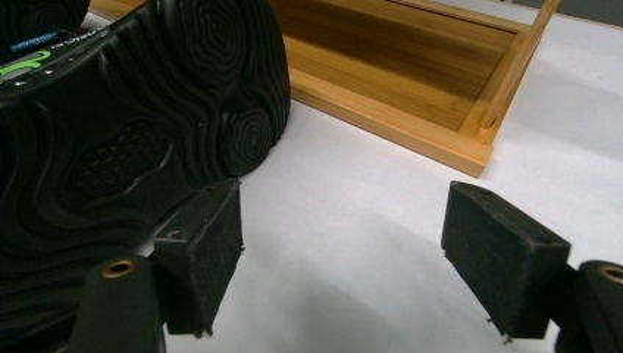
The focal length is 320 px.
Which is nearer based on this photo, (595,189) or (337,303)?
(337,303)

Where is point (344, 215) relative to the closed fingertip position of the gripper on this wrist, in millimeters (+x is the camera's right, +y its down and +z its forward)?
(8, 10, 43)

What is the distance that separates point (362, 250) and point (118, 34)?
0.402 feet

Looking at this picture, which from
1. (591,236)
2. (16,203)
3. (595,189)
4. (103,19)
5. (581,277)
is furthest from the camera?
(103,19)

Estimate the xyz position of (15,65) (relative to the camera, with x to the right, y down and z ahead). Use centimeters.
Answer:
(-11.0, -4.2, 11.8)

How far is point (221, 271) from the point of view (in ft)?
0.268

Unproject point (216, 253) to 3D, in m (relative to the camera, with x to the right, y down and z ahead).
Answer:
(-0.023, 0.019, 0.079)

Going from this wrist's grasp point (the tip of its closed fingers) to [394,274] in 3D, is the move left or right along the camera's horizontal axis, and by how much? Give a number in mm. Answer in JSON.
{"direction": "right", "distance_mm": 27}

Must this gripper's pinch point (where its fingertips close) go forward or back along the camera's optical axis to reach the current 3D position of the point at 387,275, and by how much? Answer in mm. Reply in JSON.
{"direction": "forward", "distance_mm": 23}

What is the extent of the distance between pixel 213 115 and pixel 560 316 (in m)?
0.130

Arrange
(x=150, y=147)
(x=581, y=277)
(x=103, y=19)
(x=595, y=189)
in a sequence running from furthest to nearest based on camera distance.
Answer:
(x=103, y=19)
(x=595, y=189)
(x=150, y=147)
(x=581, y=277)

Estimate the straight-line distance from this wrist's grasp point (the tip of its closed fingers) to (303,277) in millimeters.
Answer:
42

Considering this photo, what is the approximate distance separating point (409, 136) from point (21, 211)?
17.3 centimetres

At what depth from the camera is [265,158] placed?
178 mm

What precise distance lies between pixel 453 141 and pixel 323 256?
0.101 metres

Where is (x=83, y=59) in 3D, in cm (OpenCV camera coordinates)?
(-7.0, -3.6, 9.7)

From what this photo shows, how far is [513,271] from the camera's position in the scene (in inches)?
2.77

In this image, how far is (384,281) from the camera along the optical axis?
0.133 m

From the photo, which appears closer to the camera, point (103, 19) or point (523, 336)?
point (523, 336)

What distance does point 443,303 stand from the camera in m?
0.128

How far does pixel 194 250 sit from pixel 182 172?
0.080 meters

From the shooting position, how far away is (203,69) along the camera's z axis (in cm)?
12.6

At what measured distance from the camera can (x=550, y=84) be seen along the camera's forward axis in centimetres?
24.3

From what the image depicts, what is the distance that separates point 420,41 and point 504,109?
4.20 inches

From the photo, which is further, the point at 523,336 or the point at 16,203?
the point at 16,203

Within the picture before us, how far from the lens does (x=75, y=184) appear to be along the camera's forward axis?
0.104 metres

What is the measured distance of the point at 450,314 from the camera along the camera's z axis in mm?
125
